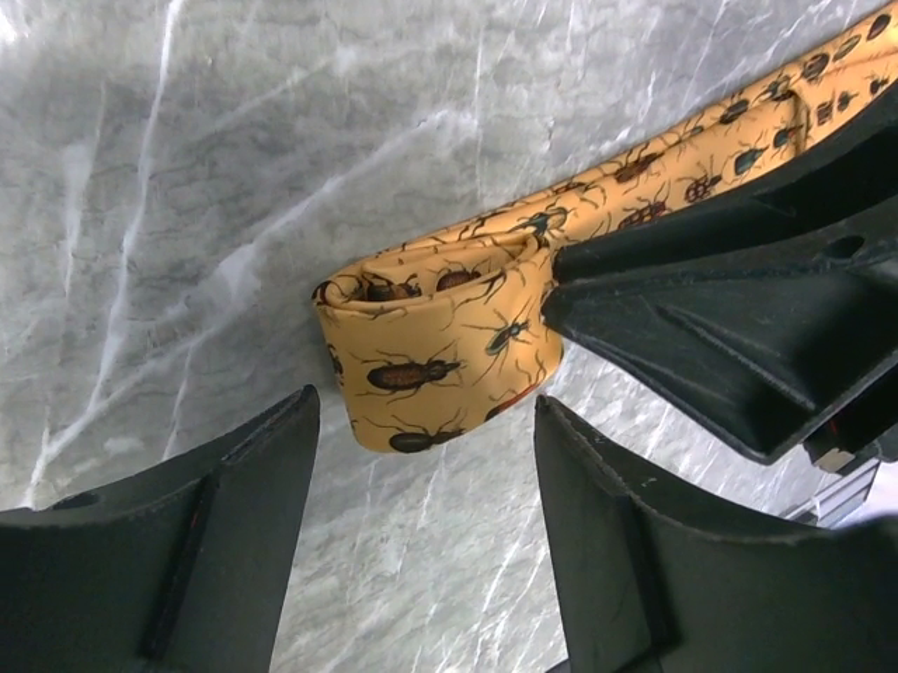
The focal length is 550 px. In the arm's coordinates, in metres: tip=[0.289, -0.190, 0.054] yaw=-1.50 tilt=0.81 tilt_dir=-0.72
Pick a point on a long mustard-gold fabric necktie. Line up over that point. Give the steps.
Long mustard-gold fabric necktie: at (438, 337)
Where the gripper would land: (420, 401)
Gap right in the image ≈ 0.004 m
Gap up in the image ≈ 0.019 m
Image right, in the arm's axes = (cos(yaw), sin(yaw)) = (cos(-1.50), sin(-1.50)) = (0.071, -0.997)
Image up, in the arm's axes = (-sin(yaw), cos(yaw)) = (0.997, 0.071)
Move = gap right × image right + gap up × image up = 0.004 × (0.071, -0.997) + 0.019 × (0.997, 0.071) = (0.019, -0.003) m
New position = tip + move = (0.289, -0.190) + (0.019, -0.003) = (0.308, -0.193) m
Distance to move = √(0.019² + (-0.003)²) = 0.019 m
Lined up before moving (within 0.02 m)? 0.019 < 0.02, so yes
